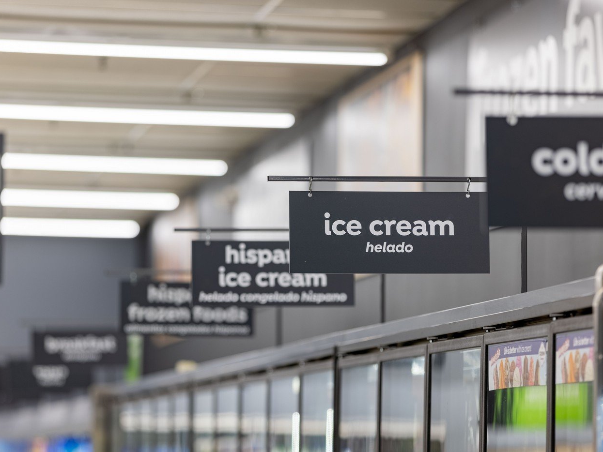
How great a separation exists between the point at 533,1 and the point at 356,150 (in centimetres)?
590

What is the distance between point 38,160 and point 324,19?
28.3ft

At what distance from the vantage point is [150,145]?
78.4 ft

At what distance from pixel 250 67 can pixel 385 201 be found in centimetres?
846

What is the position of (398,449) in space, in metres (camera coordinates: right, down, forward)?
(0.67, 1.56, 13.12)

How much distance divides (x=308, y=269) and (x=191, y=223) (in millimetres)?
19644

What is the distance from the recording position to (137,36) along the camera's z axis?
614 inches

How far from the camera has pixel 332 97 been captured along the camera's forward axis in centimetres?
2050

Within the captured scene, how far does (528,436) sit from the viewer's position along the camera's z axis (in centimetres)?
982

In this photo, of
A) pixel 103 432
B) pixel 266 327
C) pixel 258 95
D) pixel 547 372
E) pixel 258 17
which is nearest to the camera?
pixel 547 372

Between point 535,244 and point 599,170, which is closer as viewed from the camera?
point 599,170

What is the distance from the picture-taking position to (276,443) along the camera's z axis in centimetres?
1826

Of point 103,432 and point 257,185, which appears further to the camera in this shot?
point 103,432

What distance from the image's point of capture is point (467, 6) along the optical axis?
50.2ft

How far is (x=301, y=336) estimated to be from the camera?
22.2 m

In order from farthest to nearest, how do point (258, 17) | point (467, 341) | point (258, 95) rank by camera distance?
1. point (258, 95)
2. point (258, 17)
3. point (467, 341)

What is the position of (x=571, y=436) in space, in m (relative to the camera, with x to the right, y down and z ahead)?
(1.29, 1.01, 9.05)

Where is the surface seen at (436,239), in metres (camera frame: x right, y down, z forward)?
(0.74, 0.08, 10.33)

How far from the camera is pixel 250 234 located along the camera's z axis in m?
24.8

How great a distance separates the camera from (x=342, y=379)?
15.1m

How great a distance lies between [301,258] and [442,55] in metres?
6.33

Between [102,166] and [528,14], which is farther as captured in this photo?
[102,166]

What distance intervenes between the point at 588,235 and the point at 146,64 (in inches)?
285
